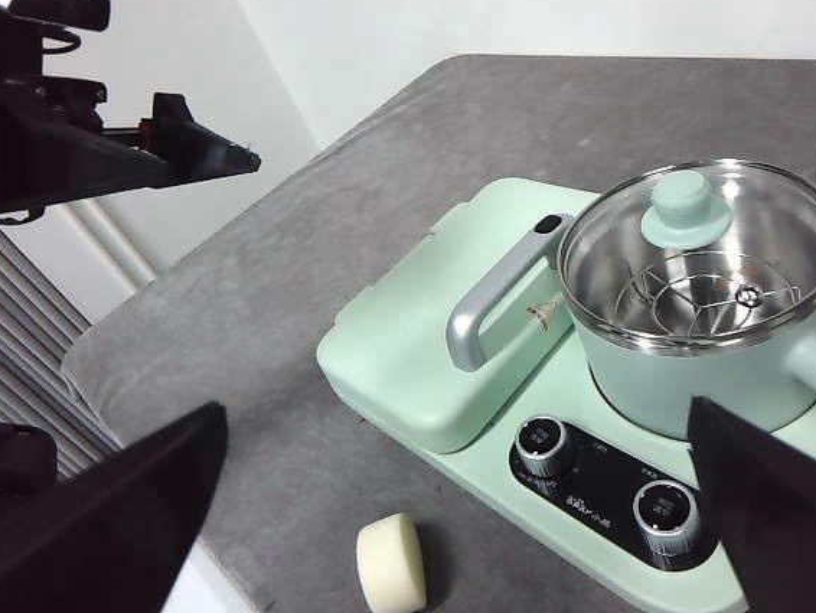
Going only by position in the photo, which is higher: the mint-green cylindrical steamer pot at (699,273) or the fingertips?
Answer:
The mint-green cylindrical steamer pot at (699,273)
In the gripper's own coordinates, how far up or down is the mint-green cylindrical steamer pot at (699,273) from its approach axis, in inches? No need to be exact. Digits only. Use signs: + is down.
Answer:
3
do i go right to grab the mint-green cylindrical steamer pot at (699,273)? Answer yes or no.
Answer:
Yes
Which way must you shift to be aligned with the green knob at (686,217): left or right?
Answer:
right
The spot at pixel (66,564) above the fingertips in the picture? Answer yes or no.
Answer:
No
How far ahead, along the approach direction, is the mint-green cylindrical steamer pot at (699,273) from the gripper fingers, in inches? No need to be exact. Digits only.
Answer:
10
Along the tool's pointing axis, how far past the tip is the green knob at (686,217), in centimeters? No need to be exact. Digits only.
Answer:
24
